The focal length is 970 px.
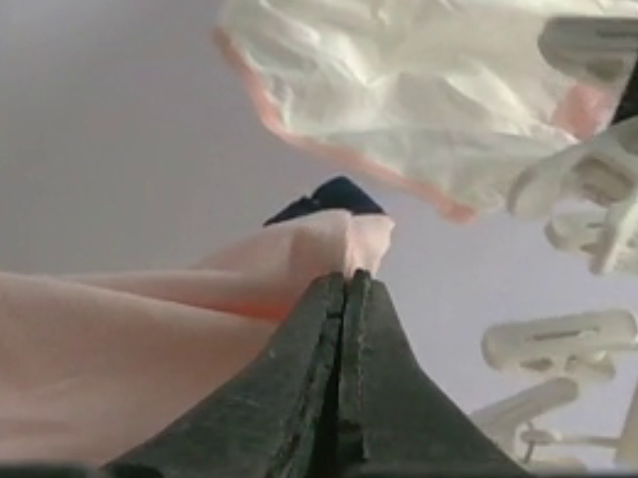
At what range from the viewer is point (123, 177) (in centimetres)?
56.4

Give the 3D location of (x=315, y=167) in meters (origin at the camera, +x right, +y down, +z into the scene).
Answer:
(-0.002, -0.043, 0.581)

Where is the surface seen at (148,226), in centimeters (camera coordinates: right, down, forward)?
(-10.0, -0.8, 57.6)

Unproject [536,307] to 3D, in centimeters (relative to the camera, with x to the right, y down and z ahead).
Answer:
(14.4, 4.5, 63.5)

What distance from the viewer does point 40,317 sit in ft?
0.644

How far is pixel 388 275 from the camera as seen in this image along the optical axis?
615 mm

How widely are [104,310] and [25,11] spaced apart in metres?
0.380

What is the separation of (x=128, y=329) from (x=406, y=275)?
0.435 meters

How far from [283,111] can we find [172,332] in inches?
9.13

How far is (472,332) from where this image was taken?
0.635 meters

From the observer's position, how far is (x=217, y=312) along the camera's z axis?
18.8 centimetres

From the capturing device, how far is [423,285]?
2.034 feet

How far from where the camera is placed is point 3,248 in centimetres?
56.4

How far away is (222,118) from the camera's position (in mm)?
564

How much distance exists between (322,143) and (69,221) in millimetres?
217

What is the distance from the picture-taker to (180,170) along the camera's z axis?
570 mm
